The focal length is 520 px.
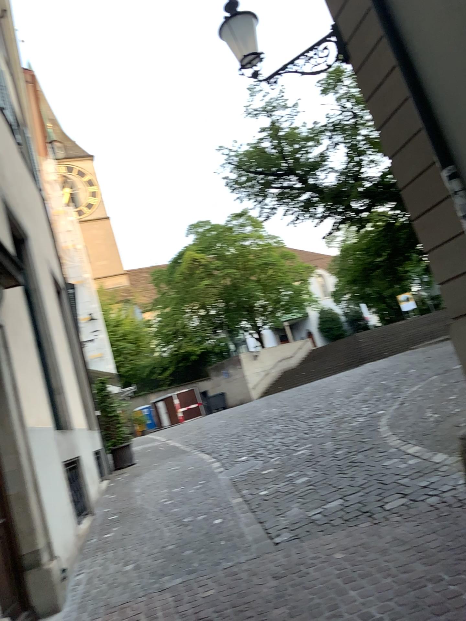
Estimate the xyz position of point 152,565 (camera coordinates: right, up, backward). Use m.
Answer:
(-0.70, -2.21, -4.45)

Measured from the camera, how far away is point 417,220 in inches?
185

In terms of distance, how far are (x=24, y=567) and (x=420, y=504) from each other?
327 centimetres

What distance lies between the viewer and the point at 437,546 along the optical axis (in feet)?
11.3

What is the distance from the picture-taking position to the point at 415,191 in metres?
4.59

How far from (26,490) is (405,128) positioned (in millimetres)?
4494

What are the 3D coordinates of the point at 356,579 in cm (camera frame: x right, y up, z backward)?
(78, -171, -327)

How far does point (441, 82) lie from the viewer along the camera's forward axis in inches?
152

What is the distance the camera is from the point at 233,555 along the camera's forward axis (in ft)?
14.0

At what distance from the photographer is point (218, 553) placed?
4383mm

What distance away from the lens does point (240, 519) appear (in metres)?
4.98

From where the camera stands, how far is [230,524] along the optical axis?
4.93 meters

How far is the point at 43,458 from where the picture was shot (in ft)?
15.5

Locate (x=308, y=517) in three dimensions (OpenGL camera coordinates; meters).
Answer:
(0.67, -1.88, -4.67)
